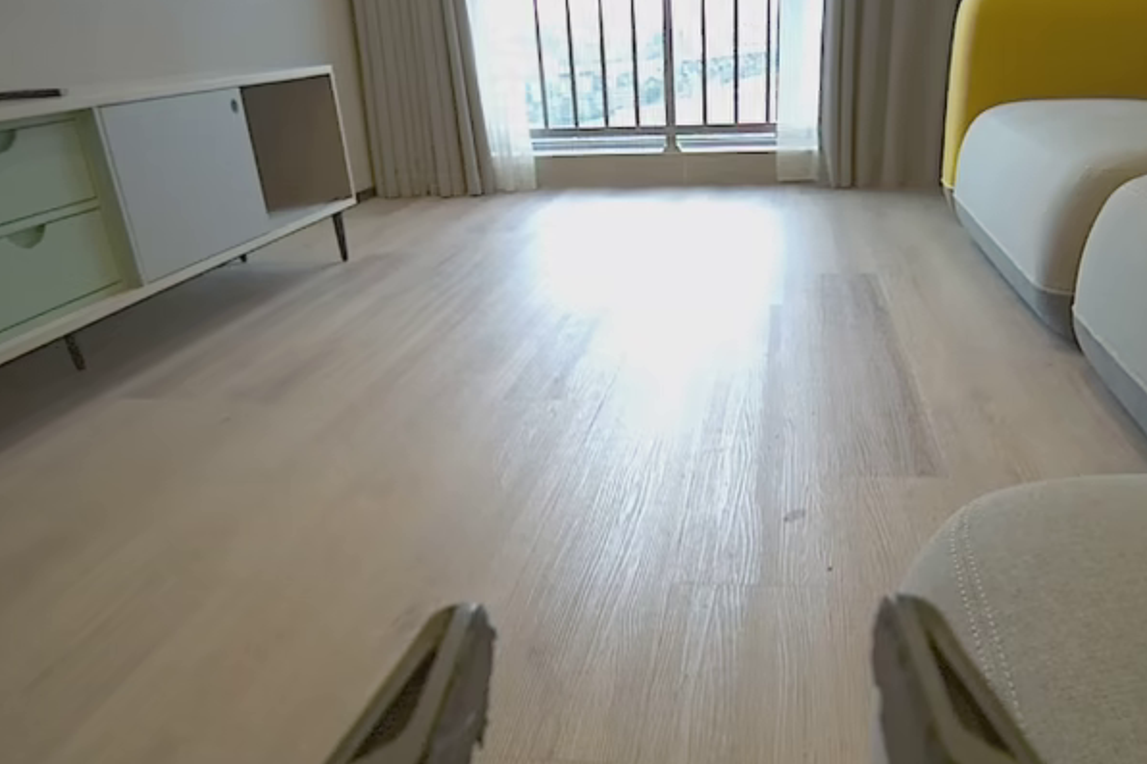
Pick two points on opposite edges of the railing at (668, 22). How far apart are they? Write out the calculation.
Real span: about 92.0 cm
Endpoints: (531, 29), (775, 17)
Span in the image = sqrt((775 - 531)^2 + (29 - 17)^2) = 244 px
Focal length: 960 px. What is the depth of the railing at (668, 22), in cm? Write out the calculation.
Distance = focal length * real span / span in the image = 960 * 92.0 / 244 = 362.0 cm
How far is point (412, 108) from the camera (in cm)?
351.2
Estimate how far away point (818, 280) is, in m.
2.335
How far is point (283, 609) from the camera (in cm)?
111.4
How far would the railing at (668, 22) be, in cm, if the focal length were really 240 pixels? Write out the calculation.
Distance = focal length * real span / span in the image = 240 * 92.0 / 244 = 90.5 cm
